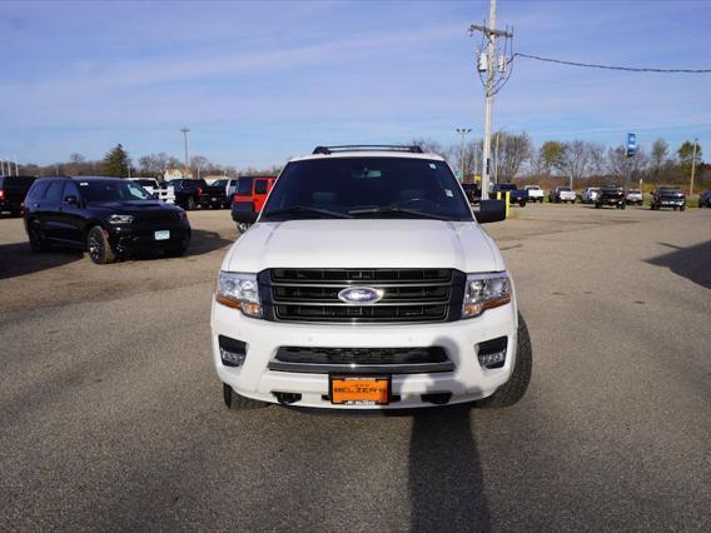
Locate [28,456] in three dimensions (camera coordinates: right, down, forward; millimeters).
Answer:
(-1953, 1131, 3334)

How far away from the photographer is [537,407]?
406 cm

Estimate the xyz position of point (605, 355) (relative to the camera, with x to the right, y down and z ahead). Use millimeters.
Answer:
(2369, 849, 5354)

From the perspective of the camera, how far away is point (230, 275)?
11.2 feet

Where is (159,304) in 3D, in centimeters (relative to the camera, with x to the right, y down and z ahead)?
(-265, 52, 758)

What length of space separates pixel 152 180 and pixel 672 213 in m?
33.0

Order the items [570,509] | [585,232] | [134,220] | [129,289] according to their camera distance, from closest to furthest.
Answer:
1. [570,509]
2. [129,289]
3. [134,220]
4. [585,232]

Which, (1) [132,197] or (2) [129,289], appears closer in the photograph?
(2) [129,289]

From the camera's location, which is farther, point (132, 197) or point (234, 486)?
point (132, 197)

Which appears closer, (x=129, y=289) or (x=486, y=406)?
(x=486, y=406)

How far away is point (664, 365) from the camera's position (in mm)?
5056

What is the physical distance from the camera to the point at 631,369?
4944 mm

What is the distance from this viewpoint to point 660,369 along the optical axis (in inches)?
195

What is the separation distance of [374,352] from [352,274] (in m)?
0.46

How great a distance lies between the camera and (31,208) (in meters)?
12.6

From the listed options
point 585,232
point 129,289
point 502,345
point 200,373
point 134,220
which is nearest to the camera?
point 502,345

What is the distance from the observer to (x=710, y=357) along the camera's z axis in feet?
17.5

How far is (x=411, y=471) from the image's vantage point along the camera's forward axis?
3159mm

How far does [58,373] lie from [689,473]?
4.71 m

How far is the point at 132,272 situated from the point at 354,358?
8.35m

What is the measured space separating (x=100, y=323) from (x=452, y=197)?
441 centimetres

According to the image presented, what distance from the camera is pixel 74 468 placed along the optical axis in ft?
10.5

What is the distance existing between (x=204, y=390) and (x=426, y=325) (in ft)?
6.86
